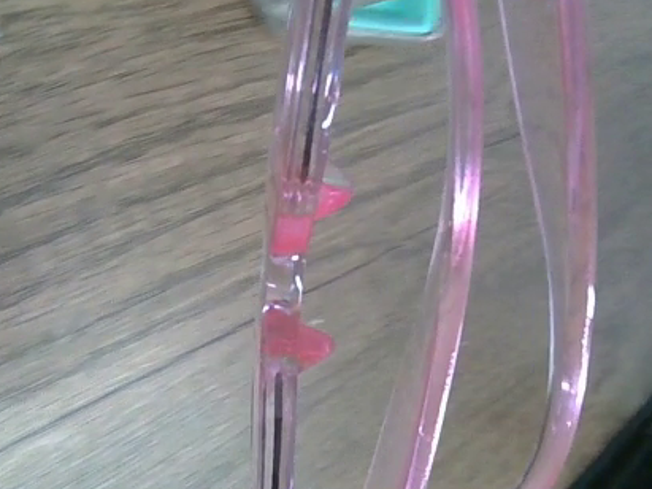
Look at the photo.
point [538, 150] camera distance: 297 mm.
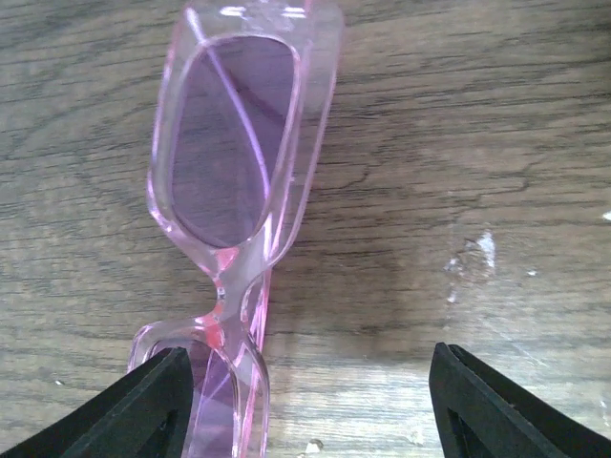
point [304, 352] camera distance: 119 mm.
